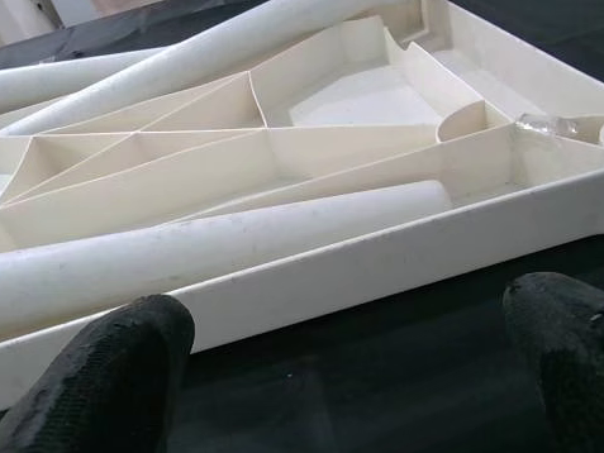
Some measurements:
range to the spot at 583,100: 9.0 inches
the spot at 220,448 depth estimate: 6.5 inches
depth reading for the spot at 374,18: 14.8 inches
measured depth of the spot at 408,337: 7.0 inches
